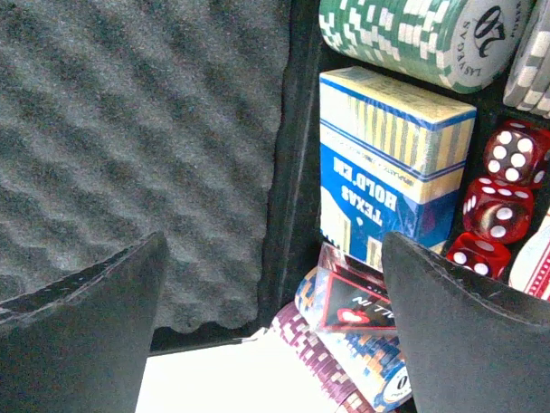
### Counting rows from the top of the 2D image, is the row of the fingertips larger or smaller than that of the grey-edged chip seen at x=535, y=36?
larger

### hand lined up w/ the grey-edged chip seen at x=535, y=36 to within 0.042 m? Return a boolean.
false

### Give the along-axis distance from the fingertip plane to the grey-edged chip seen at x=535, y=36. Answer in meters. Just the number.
0.015

